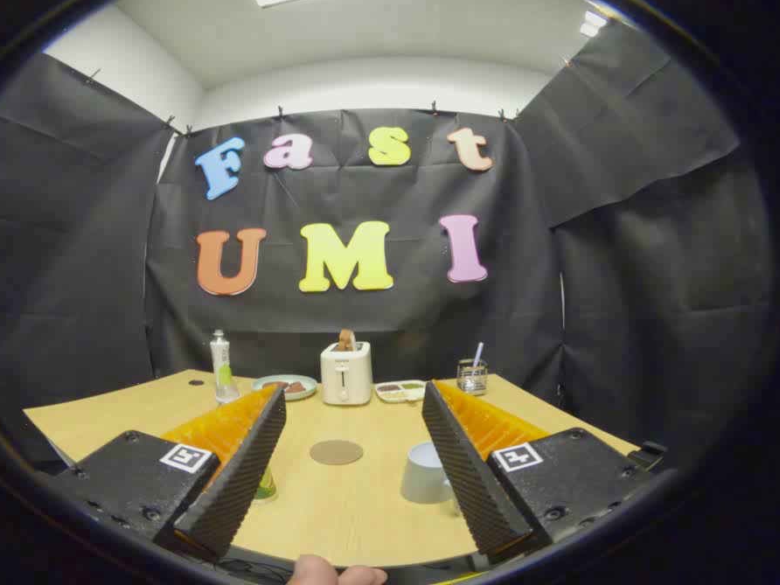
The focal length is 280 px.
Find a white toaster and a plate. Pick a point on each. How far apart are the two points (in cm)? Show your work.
White toaster: at (347, 372), depth ~ 68.2 cm
Plate: at (309, 387), depth ~ 80.2 cm
Difference across the image ~ 16.2 cm
Depth difference = 80.2 - 68.2 = 12.0 cm
Distance = sqrt(difference across the image**2 + depth difference**2) = sqrt(16.2**2 + 12.0**2) = 20.2 cm
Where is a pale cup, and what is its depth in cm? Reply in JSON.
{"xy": [425, 474], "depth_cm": 23.9}
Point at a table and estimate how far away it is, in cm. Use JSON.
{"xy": [150, 415], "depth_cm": 44.8}
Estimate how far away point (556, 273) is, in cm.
92.9
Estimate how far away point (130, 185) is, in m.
0.902
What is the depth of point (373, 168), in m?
1.095
